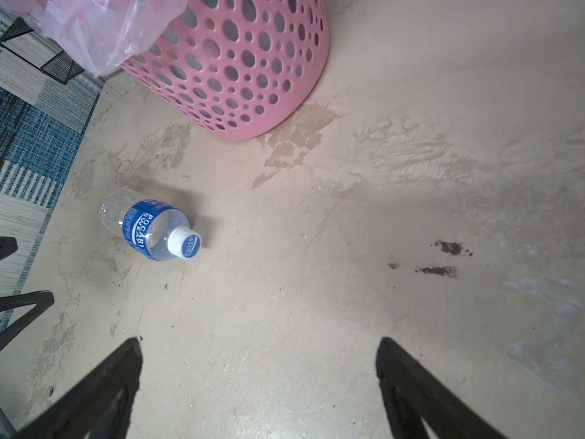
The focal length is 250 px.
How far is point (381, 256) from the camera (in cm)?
19.6
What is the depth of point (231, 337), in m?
0.241
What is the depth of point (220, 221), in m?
0.295
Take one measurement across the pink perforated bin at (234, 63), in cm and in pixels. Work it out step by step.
Physical size ≈ 19.4 cm
Opposite edges: (125, 70), (321, 70)
Size in the image = 321 − 125 = 196 px
